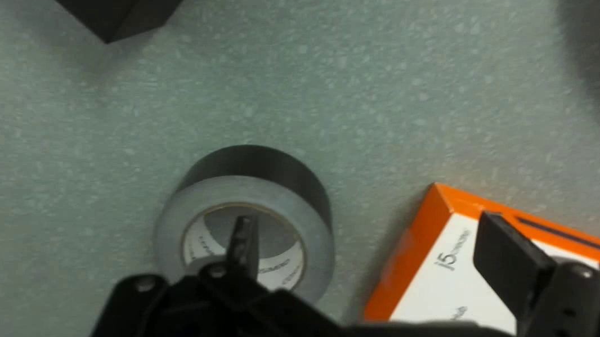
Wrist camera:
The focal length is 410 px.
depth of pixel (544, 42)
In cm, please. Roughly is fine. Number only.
25
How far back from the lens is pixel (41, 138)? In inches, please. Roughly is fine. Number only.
11
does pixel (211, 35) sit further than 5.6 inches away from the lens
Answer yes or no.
Yes
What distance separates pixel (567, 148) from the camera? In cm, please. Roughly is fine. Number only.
27
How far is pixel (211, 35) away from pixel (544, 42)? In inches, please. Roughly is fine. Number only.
8
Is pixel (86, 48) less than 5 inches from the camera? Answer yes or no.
No
